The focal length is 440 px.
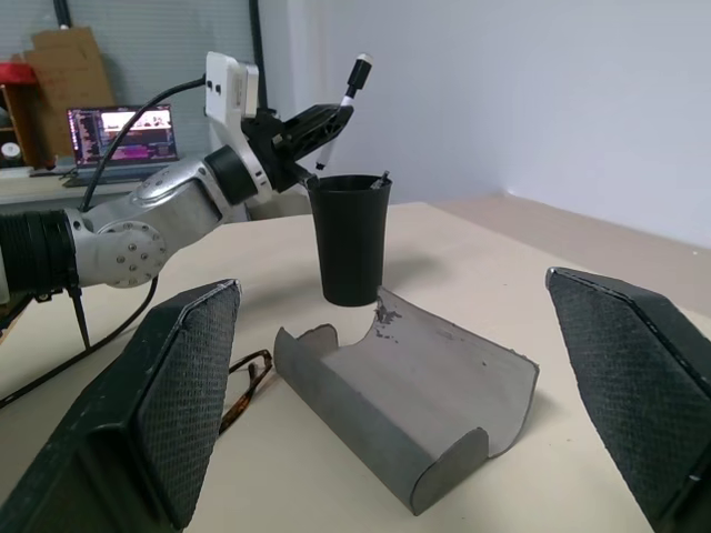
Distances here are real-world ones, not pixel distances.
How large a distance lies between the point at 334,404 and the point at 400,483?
64 millimetres

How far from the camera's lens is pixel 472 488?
230 millimetres

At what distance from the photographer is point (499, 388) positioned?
0.28 m

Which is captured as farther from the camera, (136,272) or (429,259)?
(429,259)

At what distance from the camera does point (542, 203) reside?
31.72 inches

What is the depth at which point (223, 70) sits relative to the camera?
0.32 metres

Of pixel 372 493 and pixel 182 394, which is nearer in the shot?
pixel 182 394

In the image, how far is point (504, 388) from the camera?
275mm

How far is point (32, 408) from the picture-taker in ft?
0.96

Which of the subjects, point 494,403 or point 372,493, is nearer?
point 372,493

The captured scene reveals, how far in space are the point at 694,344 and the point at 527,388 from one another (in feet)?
0.70

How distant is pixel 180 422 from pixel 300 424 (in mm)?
224

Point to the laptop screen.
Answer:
[146, 138]

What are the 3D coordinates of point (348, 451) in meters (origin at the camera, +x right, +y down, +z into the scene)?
(-0.002, 0.110, 0.256)

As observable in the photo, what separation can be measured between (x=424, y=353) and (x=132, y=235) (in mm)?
232

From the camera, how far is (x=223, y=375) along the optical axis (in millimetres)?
88

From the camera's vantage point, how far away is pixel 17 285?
0.28 meters

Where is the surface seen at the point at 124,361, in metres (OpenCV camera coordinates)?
(-0.033, 0.014, 0.063)
